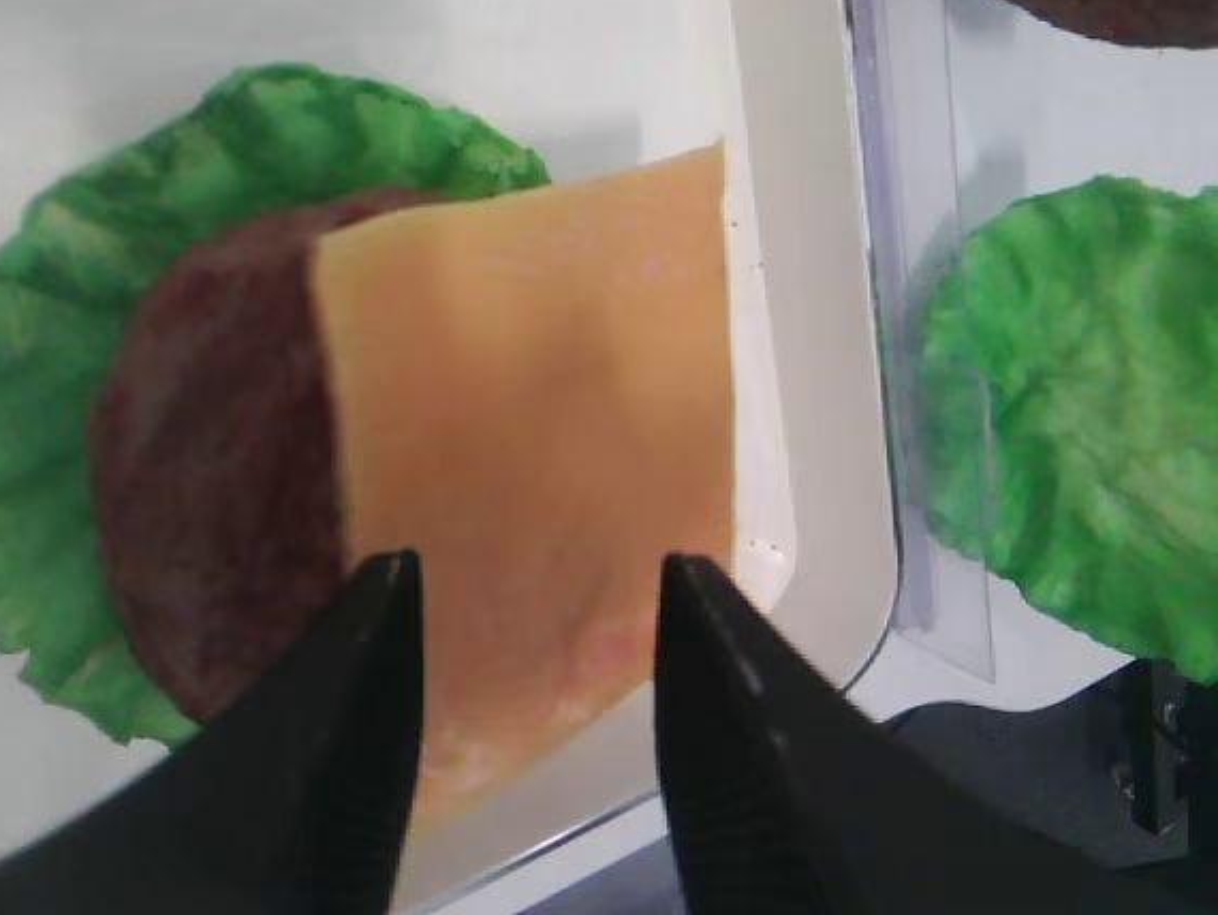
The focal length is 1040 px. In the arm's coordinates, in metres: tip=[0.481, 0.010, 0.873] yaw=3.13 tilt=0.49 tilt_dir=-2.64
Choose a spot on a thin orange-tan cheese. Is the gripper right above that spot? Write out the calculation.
Thin orange-tan cheese: pixel (526, 343)
Where the gripper would land: (458, 531)
Gap right in the image ≈ 0.010 m
Gap up in the image ≈ 0.026 m
Image right, in the arm's axes = (cos(yaw), sin(yaw)) = (cos(3.13), sin(3.13)) = (-1.000, 0.012)
Image up, in the arm's axes = (-sin(yaw), cos(yaw)) = (-0.012, -1.000)
Move = gap right × image right + gap up × image up = 0.010 × (-1.000, 0.012) + 0.026 × (-0.012, -1.000) = (-0.010, -0.026) m
Target = tip + move = (0.481, 0.010) + (-0.010, -0.026) = (0.471, -0.016) m
Distance to move = √((-0.010)² + (-0.026)²) = 0.028 m
Lined up (within 0.02 m)? 0.028 ≥ 0.02, so no
